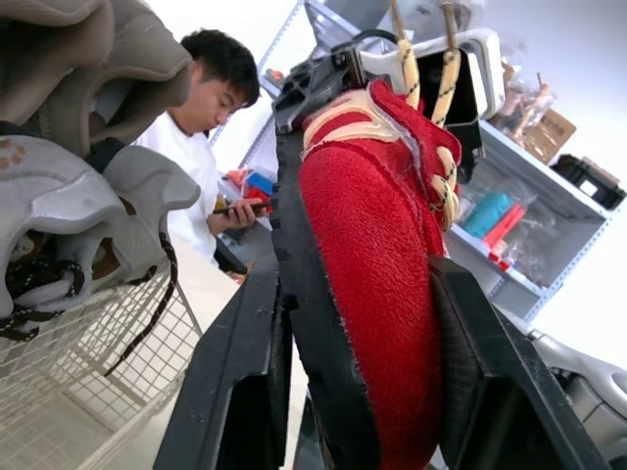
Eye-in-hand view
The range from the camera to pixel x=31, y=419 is 28.5 cm.
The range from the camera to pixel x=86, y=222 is 16.9 cm.
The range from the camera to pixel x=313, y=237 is 7.8 cm.
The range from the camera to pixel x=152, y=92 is 25.2 cm.
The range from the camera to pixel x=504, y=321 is 6.6 cm.
